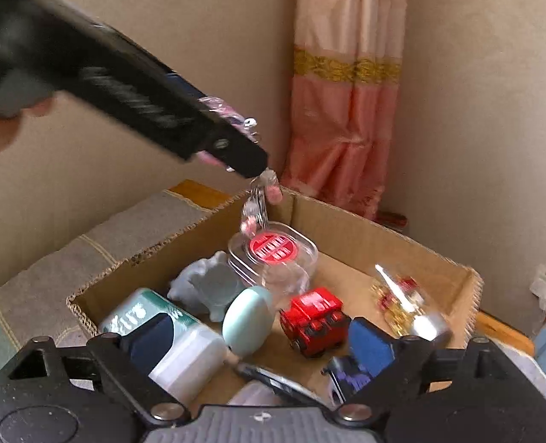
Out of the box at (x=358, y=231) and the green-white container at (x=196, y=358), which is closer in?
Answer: The green-white container is closest.
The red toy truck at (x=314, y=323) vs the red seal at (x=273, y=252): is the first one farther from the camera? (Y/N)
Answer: N
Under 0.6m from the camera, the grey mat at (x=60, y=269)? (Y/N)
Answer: Y
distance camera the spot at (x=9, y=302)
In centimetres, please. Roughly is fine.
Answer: About 26cm.
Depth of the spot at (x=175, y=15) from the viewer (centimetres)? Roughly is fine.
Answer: Maybe 41cm.
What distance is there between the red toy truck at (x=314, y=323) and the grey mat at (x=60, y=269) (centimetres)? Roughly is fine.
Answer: approx 29cm
